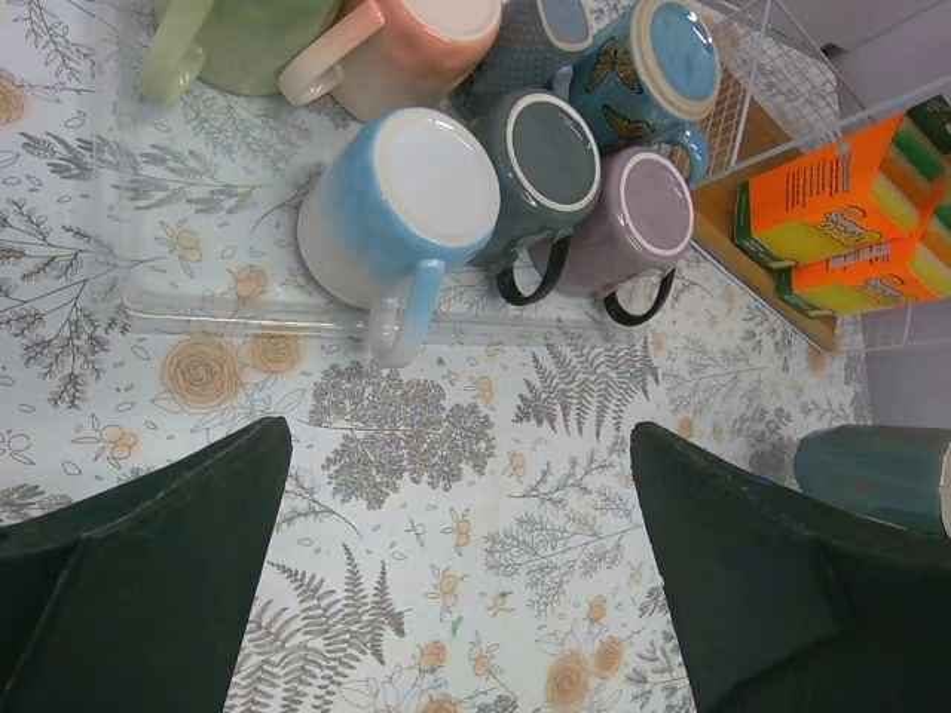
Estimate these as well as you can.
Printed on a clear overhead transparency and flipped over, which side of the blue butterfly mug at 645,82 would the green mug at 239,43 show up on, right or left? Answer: right
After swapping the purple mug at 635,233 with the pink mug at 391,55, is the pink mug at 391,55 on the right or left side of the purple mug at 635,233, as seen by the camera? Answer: right
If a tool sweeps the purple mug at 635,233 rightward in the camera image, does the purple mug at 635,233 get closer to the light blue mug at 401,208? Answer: no
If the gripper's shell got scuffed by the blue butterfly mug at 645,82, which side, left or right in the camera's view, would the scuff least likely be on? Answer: left
